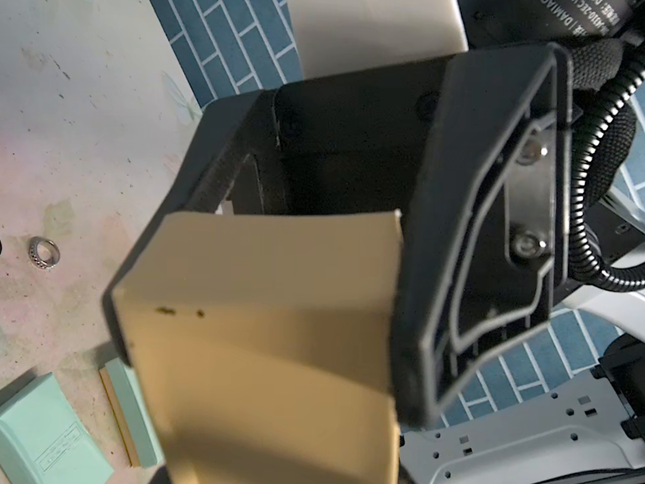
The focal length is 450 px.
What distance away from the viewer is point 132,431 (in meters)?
0.338

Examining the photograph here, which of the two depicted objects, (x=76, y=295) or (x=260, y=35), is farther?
(x=260, y=35)

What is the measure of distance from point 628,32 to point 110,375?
359 millimetres

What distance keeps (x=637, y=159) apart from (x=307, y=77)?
650 millimetres

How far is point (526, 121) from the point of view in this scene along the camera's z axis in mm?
97

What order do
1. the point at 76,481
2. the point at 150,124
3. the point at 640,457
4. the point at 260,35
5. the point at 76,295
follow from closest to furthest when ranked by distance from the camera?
the point at 76,481 → the point at 76,295 → the point at 640,457 → the point at 150,124 → the point at 260,35

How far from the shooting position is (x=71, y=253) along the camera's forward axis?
0.359m

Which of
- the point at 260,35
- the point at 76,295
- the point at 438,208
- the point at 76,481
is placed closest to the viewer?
the point at 438,208

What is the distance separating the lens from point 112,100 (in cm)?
48.5

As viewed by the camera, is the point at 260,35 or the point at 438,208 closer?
the point at 438,208

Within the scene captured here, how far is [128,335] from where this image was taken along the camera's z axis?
67mm

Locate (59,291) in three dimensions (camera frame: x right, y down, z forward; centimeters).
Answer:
(-20.7, 3.6, 33.6)

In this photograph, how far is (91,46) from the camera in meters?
0.488

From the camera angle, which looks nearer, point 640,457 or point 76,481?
point 76,481

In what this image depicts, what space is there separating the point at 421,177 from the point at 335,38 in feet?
0.188

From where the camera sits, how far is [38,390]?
279 millimetres

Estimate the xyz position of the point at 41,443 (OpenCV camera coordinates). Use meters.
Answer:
(-0.175, 0.117, 0.269)

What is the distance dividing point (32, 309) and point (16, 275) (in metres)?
0.026

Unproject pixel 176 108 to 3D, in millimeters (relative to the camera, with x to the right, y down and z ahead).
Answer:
(-215, -181, 622)

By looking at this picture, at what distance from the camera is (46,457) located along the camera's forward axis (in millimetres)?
270

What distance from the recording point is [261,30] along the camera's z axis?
700mm

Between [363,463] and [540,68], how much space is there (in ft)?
0.266

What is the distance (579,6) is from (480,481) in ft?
1.297
